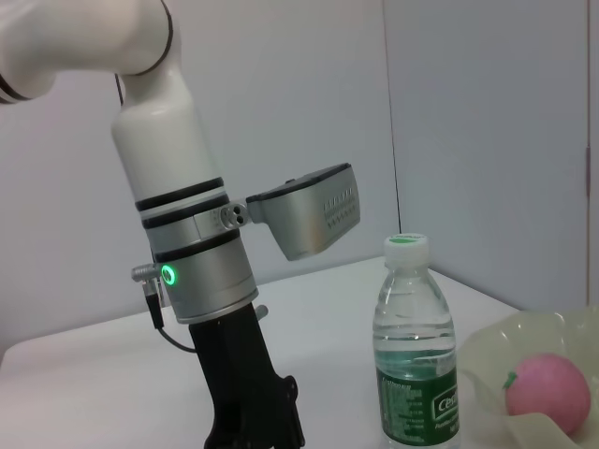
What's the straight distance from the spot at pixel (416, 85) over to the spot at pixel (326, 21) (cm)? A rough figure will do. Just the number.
16
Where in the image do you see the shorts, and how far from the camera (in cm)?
shorts not visible
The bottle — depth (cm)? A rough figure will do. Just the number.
40
